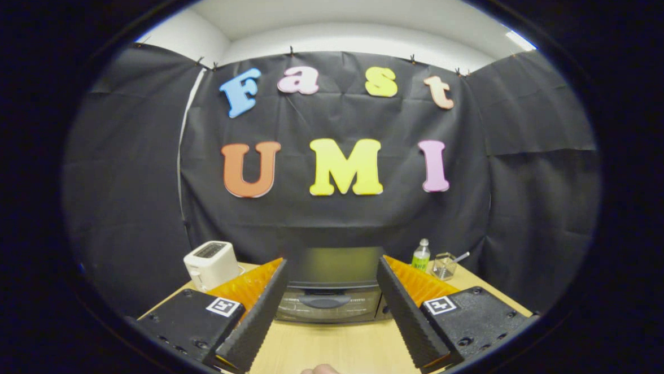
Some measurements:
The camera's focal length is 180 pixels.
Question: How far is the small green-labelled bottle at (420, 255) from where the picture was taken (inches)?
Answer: 19 in

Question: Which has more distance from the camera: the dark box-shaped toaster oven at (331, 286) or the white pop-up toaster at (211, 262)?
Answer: the white pop-up toaster

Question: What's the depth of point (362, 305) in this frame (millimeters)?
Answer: 333 mm

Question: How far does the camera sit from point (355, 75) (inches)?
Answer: 34 in

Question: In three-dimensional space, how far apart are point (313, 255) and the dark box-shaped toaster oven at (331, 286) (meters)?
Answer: 0.17 m

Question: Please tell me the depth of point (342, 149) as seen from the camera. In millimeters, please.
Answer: 842 mm

